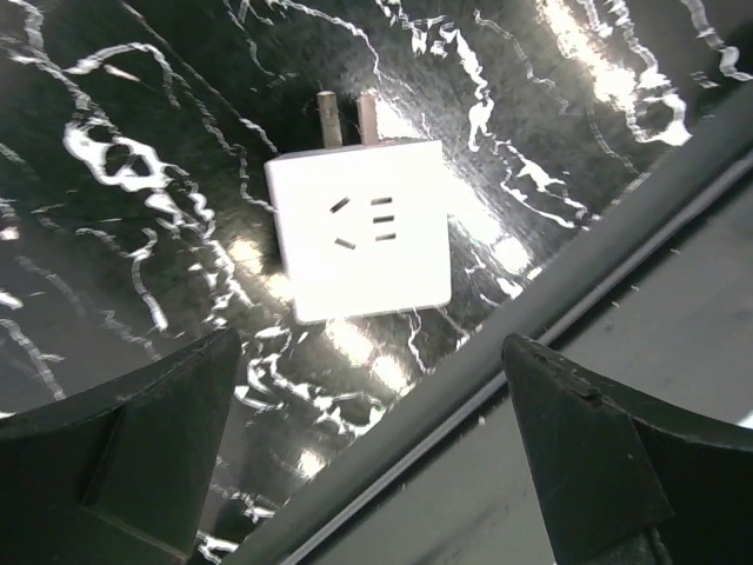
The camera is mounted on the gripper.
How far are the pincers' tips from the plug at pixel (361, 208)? It's 47mm.
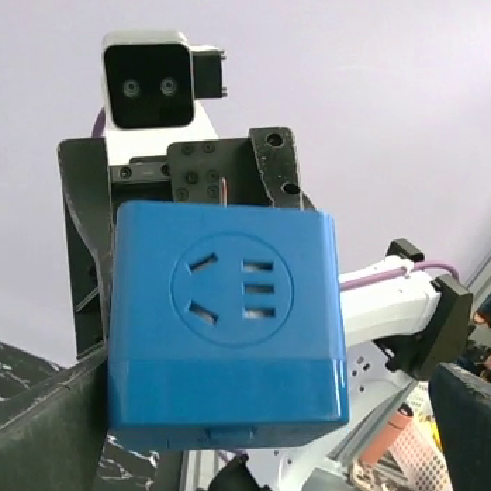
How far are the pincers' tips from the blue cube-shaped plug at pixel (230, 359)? It's 26mm.
